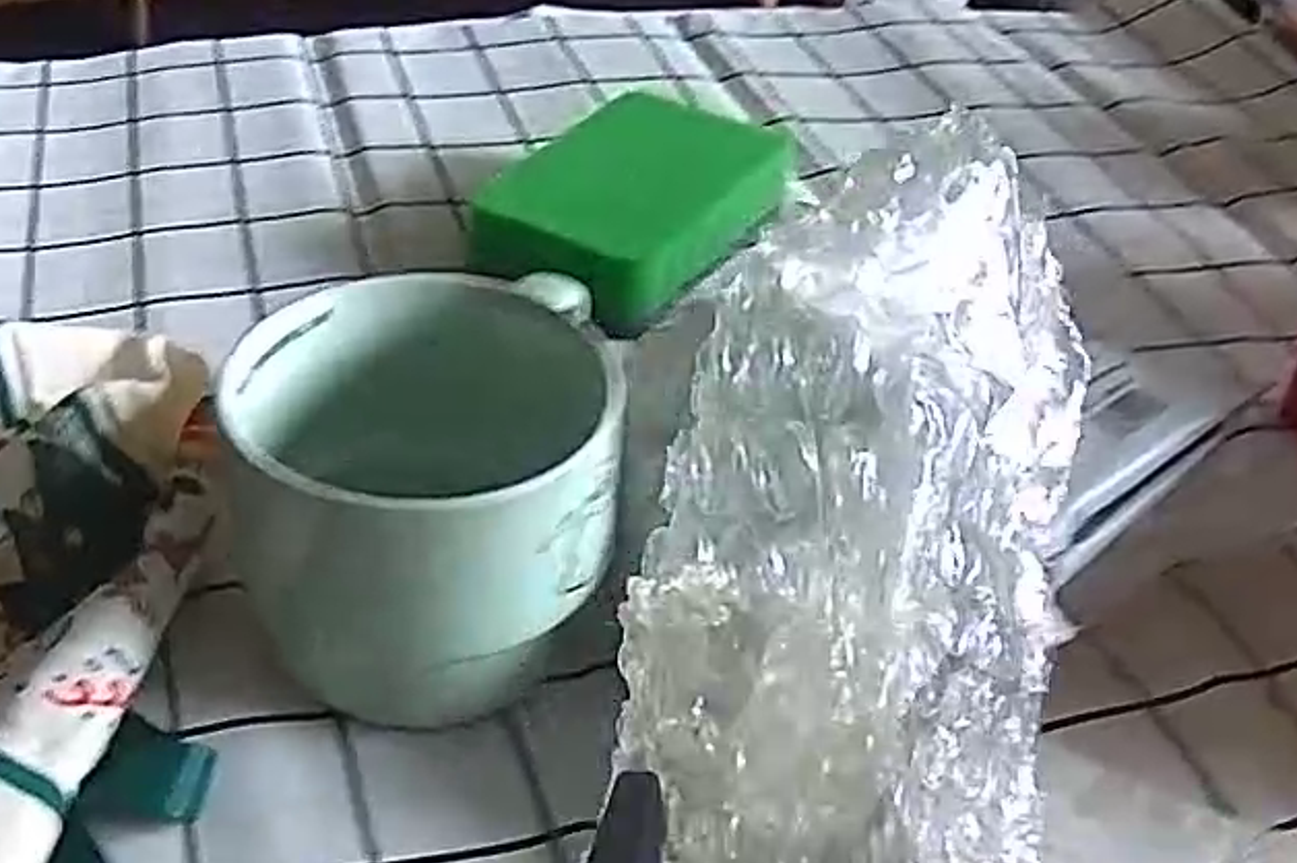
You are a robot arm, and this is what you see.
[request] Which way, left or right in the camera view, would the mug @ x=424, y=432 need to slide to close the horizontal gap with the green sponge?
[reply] Right
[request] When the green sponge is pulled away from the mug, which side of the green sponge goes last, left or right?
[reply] Left
